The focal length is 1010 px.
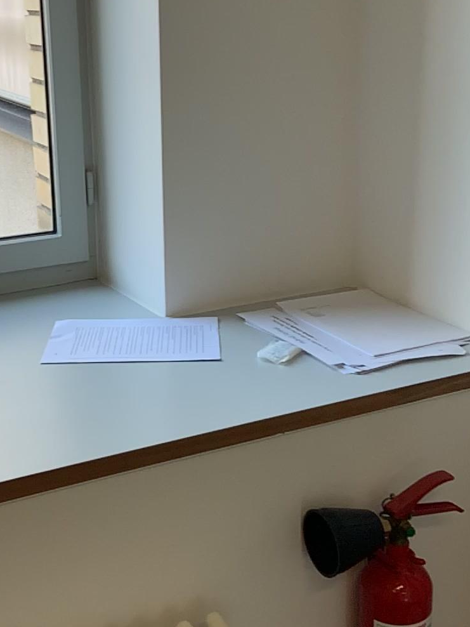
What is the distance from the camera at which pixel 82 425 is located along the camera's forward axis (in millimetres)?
1398

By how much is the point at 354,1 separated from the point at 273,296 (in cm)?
56

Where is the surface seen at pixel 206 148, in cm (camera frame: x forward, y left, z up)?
(180, 5, 29)

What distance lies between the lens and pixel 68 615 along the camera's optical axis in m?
1.38

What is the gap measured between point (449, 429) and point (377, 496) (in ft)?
0.51

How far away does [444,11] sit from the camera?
167cm

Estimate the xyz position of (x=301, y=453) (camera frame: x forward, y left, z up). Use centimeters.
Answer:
(151, -10, -21)

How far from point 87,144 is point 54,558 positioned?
3.14 ft

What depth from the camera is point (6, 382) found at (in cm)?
155

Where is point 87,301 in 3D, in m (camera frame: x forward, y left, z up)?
(1.96, 0.29, 0.02)

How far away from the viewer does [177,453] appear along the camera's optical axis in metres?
1.38

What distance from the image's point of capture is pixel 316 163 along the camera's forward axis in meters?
1.92

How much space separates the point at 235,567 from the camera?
151 cm

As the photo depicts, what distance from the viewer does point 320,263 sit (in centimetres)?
199

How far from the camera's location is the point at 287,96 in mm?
1853
